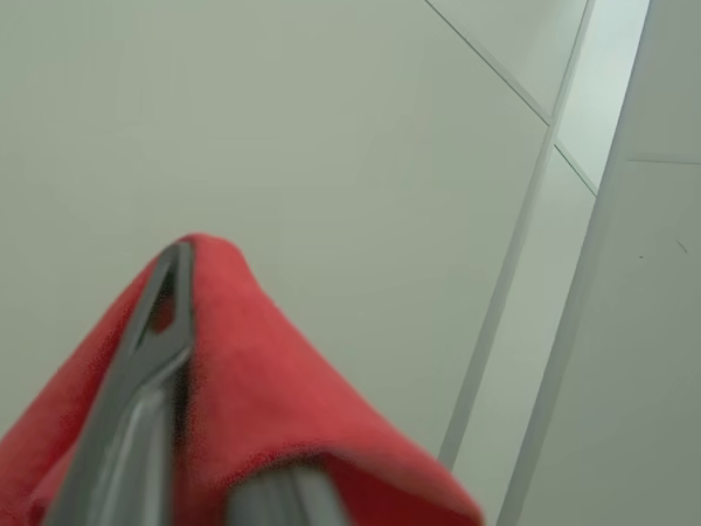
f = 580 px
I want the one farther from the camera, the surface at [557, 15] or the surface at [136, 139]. the surface at [557, 15]
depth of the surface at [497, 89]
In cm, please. 115.7 centimeters
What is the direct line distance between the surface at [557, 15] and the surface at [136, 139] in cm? 96.6 centimeters
